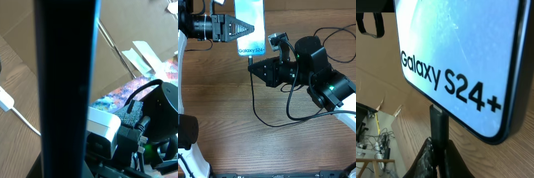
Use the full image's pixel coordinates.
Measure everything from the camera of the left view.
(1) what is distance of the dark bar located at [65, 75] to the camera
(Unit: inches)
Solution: I'd estimate 1.8 inches.
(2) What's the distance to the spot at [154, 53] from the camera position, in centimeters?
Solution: Close to 97.2 centimeters.
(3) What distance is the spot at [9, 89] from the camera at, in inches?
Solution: 27.6 inches.
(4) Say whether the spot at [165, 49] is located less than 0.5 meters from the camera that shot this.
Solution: No.
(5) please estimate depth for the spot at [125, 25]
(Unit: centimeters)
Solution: Maybe 90.1 centimeters.
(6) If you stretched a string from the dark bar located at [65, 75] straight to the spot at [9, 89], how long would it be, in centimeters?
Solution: Just about 73.1 centimeters.
